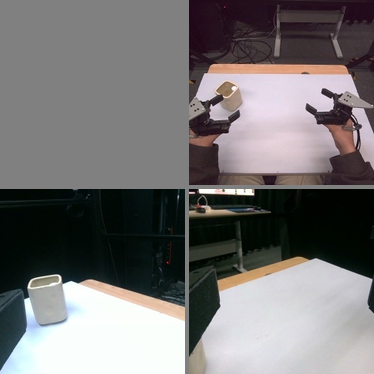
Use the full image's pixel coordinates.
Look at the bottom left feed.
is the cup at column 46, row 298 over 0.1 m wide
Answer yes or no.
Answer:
No.
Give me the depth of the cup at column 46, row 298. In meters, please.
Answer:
~0.414 m.
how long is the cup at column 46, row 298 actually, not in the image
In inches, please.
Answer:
~5.3 in.
